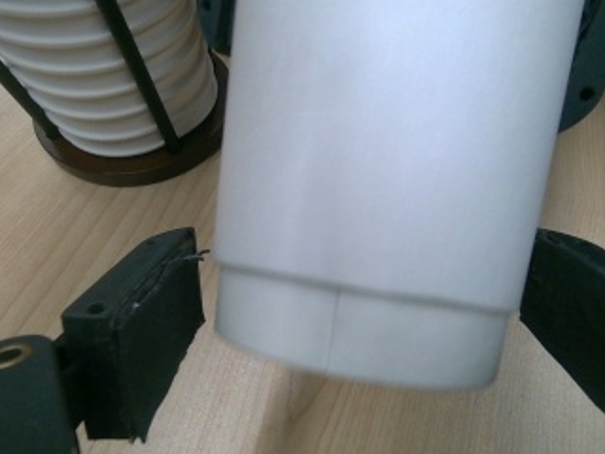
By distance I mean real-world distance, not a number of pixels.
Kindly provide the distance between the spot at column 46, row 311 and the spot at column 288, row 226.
15.4 centimeters.

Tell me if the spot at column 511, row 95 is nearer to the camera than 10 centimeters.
Yes.

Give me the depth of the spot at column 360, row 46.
6.1 centimeters.

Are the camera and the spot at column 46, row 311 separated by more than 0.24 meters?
No.

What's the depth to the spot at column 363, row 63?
6.1 centimeters.

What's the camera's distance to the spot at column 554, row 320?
7.9 centimeters.

